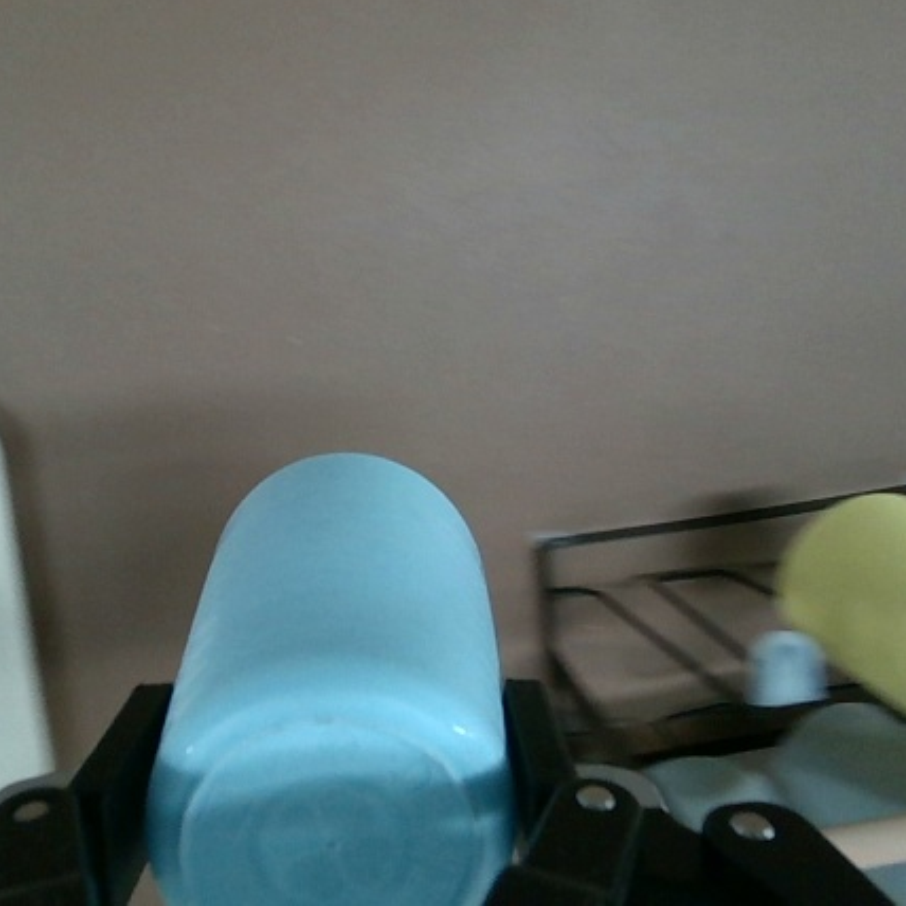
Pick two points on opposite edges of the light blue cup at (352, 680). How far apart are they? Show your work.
Actual size: about 5.3 cm
Opposite edges: (176, 680), (500, 680)
Size in pixels = 500 - 176 = 324 px
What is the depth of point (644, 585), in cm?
43.2
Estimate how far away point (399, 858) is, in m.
0.12
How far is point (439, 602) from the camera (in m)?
0.14
